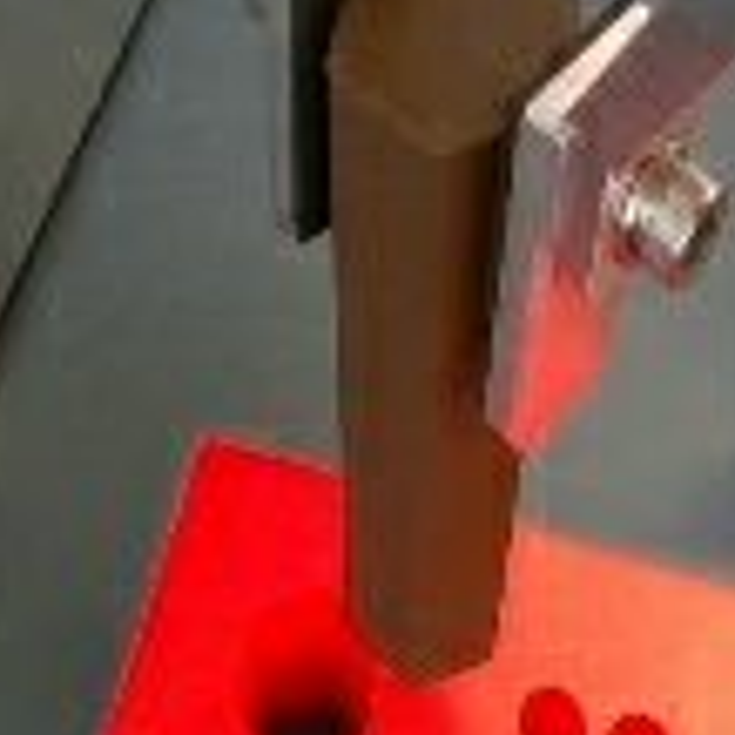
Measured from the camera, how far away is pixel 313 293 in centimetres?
35.7

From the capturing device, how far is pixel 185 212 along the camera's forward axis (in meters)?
0.37

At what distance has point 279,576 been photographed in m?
0.25

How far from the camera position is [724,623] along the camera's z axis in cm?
24.7

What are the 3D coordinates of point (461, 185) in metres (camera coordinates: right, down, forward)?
(0.011, -0.015, 0.123)

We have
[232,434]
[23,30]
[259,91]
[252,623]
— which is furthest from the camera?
[259,91]

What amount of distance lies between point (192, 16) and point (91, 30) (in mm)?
47

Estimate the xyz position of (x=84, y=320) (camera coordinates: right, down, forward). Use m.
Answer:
(-0.093, -0.011, 0.350)

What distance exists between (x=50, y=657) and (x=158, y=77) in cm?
18.2

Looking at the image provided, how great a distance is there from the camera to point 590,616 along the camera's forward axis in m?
0.25

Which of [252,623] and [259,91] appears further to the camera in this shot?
[259,91]

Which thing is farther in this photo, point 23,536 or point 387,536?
point 23,536

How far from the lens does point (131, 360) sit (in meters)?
0.34

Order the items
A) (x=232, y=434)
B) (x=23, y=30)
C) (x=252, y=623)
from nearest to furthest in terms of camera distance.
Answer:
(x=252, y=623) → (x=232, y=434) → (x=23, y=30)

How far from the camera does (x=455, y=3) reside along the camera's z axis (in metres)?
0.13

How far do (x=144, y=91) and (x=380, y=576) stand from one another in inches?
10.29

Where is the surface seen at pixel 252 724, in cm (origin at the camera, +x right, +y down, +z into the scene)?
(-2.9, 6.7, 26.0)

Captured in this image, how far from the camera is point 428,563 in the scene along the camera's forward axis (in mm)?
166

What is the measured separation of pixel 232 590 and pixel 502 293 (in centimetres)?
14.1

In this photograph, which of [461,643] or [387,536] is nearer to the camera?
[387,536]

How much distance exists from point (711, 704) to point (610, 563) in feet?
0.11

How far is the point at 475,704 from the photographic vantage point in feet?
0.78

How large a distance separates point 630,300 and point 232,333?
13.4 centimetres
